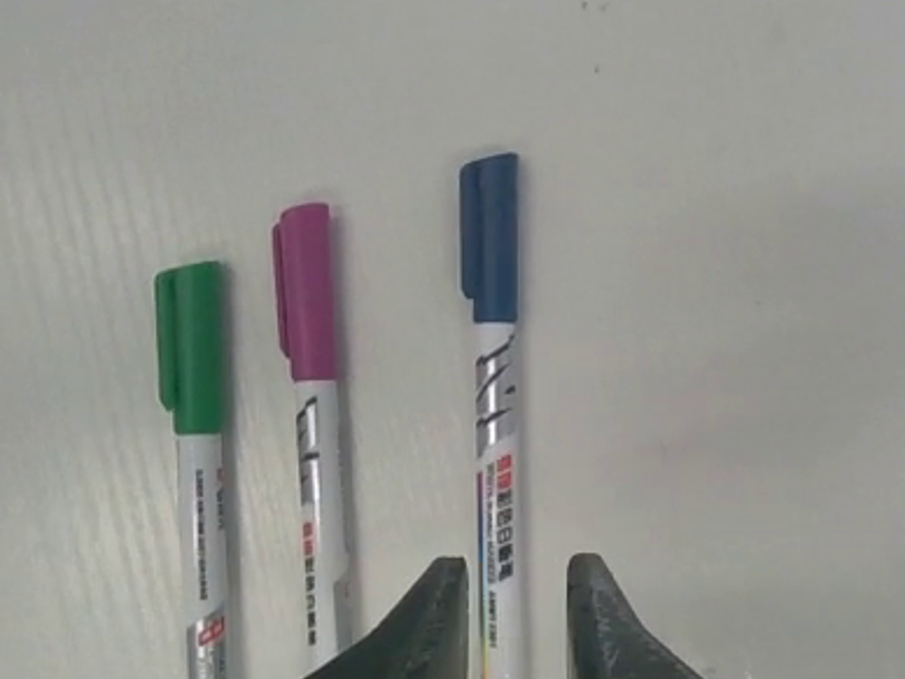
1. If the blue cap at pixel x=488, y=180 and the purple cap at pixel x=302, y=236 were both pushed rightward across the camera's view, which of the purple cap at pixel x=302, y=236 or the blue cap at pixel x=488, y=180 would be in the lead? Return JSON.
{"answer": "the blue cap"}
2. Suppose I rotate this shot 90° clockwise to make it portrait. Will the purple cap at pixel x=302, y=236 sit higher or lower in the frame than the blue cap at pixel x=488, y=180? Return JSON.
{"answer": "higher"}
